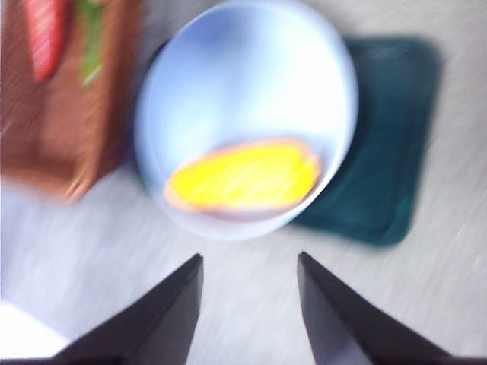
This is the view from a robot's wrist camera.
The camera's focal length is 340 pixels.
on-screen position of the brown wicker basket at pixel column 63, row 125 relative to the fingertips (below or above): above
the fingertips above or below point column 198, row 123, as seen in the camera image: below
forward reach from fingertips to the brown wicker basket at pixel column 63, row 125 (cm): 31.3
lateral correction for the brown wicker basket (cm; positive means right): -22.7
